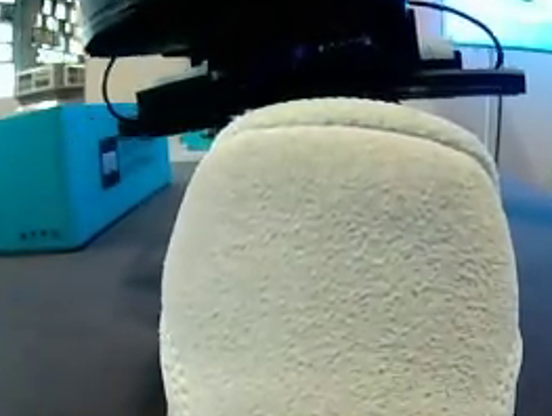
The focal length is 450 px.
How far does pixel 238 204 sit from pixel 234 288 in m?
0.012

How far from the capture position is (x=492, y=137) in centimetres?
201.3

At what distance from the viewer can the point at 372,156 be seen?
0.061 m

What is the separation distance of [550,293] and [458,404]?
0.935 ft

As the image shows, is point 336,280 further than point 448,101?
No

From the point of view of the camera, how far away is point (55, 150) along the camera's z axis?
0.385 m

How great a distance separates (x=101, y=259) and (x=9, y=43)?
6059 mm

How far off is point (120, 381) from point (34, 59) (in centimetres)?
609.1

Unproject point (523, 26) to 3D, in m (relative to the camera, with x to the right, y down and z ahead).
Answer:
(0.967, -0.793, 1.514)

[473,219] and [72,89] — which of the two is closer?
[473,219]

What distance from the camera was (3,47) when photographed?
15.694 feet

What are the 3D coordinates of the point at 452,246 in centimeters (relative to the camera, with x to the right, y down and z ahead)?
(2.4, 0.5, 5.7)

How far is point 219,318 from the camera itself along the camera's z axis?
6.0cm

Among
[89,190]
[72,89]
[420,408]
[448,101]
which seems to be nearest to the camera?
[420,408]

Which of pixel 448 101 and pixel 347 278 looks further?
pixel 448 101

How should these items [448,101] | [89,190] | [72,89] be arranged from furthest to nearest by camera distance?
[72,89], [448,101], [89,190]

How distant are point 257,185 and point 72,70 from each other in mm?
4605

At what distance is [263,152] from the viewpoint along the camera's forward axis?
6.3 centimetres

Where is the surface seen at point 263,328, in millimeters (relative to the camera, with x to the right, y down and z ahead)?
(-2, 16, 58)

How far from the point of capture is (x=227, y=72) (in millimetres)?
124

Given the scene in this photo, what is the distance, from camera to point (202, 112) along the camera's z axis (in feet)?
0.441

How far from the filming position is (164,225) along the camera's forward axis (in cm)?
48.6

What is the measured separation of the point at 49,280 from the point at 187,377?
33.0 cm
